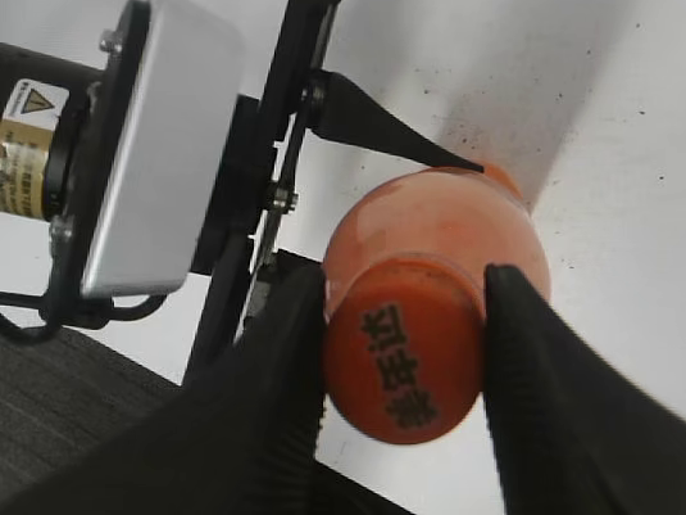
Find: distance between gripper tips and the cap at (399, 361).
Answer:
15 millimeters.
